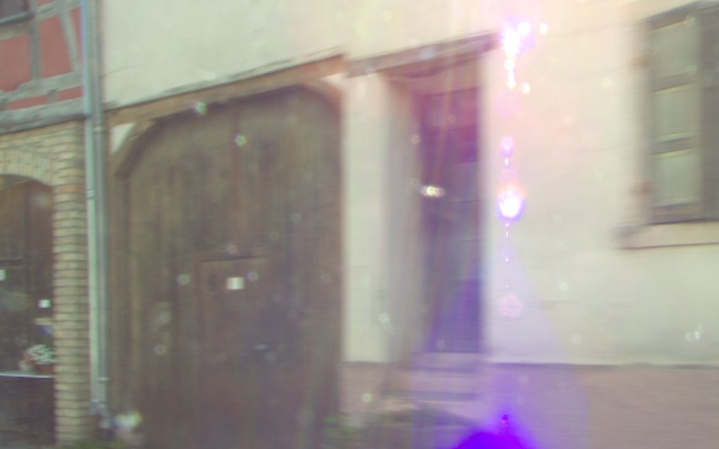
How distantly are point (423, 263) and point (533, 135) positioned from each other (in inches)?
67.2

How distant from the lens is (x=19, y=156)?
9019 millimetres

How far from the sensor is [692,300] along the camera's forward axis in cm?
469

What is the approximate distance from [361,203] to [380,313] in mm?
910

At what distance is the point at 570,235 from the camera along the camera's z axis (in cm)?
527

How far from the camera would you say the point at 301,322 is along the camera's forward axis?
701cm

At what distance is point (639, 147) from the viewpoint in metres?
4.98

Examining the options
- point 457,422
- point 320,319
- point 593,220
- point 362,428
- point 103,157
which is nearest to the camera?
point 593,220

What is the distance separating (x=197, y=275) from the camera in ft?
25.7

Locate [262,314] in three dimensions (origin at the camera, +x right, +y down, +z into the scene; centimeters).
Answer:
(-90, 84, 733)

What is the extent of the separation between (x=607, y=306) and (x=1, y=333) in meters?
7.63

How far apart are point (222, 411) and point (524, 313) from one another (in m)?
3.55

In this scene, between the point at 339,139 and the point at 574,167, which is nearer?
the point at 574,167

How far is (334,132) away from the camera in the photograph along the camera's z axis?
699 centimetres

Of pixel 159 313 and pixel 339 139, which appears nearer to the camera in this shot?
pixel 339 139

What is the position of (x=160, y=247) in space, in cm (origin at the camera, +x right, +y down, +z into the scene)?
(-200, 25, 817)

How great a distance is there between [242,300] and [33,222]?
3.34 m

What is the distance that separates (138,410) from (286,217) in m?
2.74

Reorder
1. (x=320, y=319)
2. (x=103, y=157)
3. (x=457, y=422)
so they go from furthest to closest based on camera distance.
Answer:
(x=103, y=157) → (x=320, y=319) → (x=457, y=422)

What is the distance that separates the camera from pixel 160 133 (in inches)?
328

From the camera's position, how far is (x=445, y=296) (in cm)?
657

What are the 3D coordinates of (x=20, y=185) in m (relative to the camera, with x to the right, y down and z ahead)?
(-3.89, -0.39, 9.71)
